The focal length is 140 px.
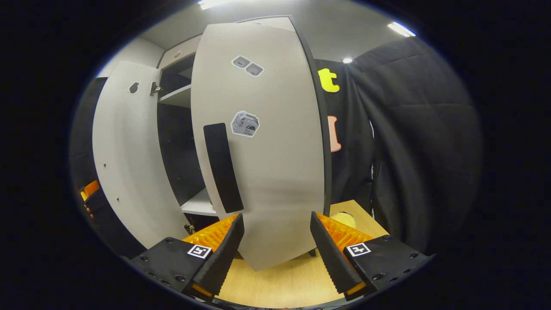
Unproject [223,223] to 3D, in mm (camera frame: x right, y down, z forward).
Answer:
(-53, 74, 115)

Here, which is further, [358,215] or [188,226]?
[358,215]

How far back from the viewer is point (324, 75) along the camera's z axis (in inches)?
37.20

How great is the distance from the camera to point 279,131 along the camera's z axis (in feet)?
0.871

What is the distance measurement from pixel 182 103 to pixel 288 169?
0.529 metres

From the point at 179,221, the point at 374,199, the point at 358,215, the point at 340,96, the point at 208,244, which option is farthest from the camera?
the point at 340,96

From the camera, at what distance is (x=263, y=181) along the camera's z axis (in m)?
0.276

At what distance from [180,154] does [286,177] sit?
443 millimetres

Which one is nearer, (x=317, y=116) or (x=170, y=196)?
(x=317, y=116)

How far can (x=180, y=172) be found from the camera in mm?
434

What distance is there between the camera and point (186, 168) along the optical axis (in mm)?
481

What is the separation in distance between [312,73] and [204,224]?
720mm

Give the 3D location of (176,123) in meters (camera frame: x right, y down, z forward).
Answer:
(-0.411, -0.161, 0.431)

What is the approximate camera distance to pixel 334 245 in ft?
0.236

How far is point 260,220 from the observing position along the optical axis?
0.948 feet

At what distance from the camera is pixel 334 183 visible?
3.355ft

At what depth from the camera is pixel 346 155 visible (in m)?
1.028

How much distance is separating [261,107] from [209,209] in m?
0.380

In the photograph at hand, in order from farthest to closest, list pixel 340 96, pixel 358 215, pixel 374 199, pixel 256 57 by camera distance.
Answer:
pixel 340 96 → pixel 374 199 → pixel 358 215 → pixel 256 57

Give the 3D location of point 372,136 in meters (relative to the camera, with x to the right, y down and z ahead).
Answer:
(0.758, -0.197, 0.882)

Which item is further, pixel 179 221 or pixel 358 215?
pixel 358 215

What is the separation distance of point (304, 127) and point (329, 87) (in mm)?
1003

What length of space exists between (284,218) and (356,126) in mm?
1024
